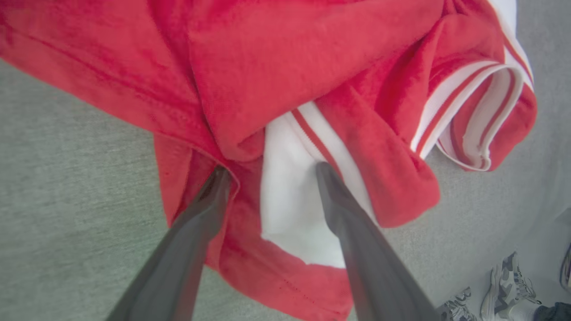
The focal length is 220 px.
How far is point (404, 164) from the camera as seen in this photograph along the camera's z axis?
0.106 meters

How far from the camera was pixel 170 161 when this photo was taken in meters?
0.101

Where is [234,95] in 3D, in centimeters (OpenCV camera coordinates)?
(-2.2, -2.5, 9.4)

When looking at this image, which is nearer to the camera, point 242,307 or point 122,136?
point 122,136

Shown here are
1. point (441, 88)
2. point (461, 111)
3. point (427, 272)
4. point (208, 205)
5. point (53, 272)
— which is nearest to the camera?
point (208, 205)

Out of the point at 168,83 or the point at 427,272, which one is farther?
the point at 427,272

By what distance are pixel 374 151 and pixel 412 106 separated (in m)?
0.034

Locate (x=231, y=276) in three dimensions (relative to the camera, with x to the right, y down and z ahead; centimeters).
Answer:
(-2.8, 6.4, 11.3)

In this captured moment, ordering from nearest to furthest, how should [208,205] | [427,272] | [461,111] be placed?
[208,205] < [461,111] < [427,272]

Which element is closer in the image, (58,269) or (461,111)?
(58,269)

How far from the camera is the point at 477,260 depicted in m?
0.203

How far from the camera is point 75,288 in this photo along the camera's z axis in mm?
104

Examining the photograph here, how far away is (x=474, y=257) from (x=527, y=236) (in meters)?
0.098

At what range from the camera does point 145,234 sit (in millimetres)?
112

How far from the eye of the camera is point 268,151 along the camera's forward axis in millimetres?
109

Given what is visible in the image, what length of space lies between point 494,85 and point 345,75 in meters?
0.131

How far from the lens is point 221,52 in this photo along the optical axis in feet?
0.295

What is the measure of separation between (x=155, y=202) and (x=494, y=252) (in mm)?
305

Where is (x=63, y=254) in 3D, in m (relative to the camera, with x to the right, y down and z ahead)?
(-0.109, 0.050, 0.102)

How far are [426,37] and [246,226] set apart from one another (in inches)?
5.60

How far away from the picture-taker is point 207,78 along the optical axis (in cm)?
9.4

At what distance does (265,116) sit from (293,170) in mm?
33

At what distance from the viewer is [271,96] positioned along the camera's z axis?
9.3cm
